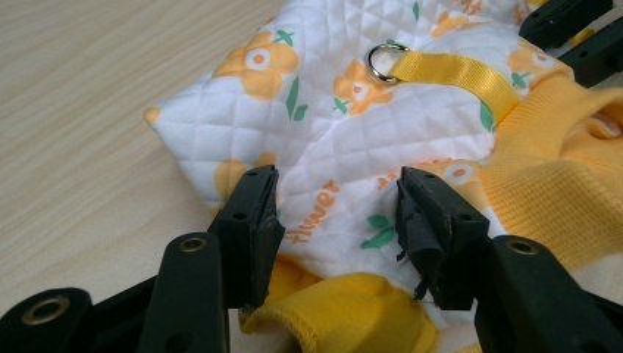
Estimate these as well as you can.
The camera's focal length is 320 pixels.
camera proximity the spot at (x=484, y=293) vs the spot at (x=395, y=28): The spot at (x=484, y=293).
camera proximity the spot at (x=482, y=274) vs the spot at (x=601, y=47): The spot at (x=482, y=274).
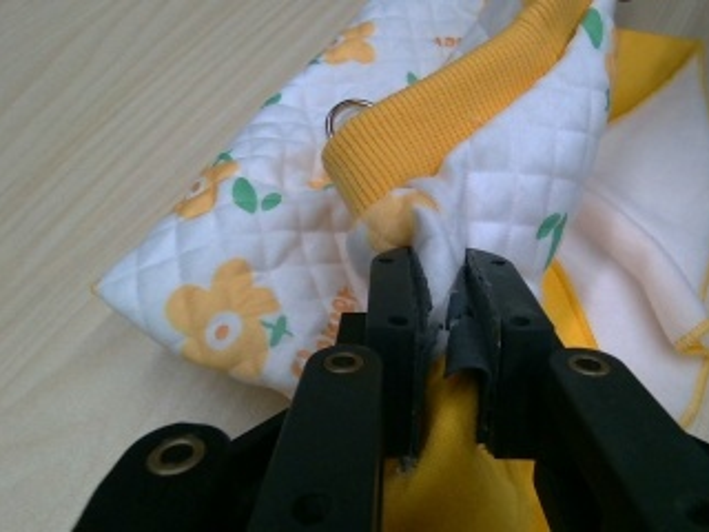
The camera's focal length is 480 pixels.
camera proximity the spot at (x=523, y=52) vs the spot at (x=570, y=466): The spot at (x=570, y=466).
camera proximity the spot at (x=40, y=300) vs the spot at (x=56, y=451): The spot at (x=56, y=451).
